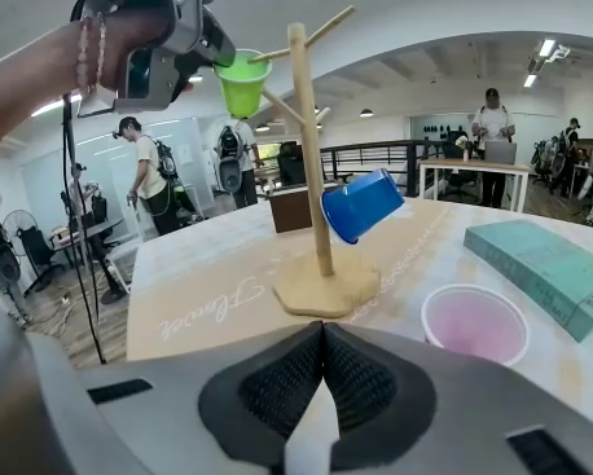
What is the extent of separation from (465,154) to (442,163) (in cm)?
43.0

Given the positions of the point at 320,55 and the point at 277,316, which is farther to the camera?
the point at 320,55

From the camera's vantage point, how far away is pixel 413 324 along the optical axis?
184mm

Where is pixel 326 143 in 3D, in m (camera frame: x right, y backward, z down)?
(0.813, -5.083, -2.658)

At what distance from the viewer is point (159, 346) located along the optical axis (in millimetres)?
213

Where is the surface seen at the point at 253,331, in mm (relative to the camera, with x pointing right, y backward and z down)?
(-53, -222, 112)

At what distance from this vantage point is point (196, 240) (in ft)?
1.837

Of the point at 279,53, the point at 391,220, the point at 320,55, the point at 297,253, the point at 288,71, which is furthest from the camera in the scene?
the point at 288,71

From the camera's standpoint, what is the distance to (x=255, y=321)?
23.7 cm

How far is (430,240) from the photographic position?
333mm

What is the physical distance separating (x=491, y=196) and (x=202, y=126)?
21.859ft

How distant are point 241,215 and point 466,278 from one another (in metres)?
0.695

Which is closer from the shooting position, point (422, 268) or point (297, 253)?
point (422, 268)

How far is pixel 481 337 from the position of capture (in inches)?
4.00

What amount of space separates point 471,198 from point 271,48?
478.1cm

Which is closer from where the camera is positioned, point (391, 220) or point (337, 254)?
point (337, 254)

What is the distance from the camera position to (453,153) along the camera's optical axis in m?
2.108

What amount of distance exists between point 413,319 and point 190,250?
51.1cm

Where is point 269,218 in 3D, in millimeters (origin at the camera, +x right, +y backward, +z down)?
(-87, -641, -63)

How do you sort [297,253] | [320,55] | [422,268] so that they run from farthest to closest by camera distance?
[320,55] → [297,253] → [422,268]

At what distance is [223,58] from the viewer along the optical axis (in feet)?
0.545

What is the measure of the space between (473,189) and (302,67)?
3992 millimetres

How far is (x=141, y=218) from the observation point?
13.879ft
